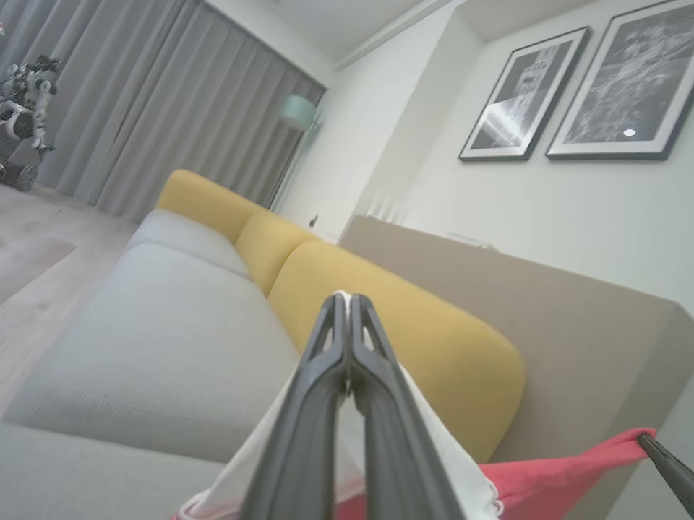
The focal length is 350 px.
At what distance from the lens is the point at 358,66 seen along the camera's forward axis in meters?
3.112

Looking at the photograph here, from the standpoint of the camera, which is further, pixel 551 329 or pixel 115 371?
pixel 551 329

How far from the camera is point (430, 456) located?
0.059 meters

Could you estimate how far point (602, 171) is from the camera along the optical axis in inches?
46.23

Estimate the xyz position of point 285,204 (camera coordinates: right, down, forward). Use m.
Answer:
(-0.547, -0.502, 3.199)

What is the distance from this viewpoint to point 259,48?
341.6 centimetres

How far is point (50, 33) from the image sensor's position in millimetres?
2740

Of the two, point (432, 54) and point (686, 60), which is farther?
point (432, 54)

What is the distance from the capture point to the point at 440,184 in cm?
190.5

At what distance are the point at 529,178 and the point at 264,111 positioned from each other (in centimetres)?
285.2

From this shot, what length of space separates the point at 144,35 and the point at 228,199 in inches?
67.25

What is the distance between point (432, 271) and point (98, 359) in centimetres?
102.5

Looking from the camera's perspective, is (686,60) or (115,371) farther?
(686,60)

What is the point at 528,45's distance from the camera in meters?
1.710

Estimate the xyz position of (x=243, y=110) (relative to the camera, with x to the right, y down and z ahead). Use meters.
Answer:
(-0.993, -1.449, 3.452)

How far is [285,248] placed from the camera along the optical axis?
173.1 cm

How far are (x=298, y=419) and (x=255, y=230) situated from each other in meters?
2.352

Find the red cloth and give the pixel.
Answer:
(554,477)
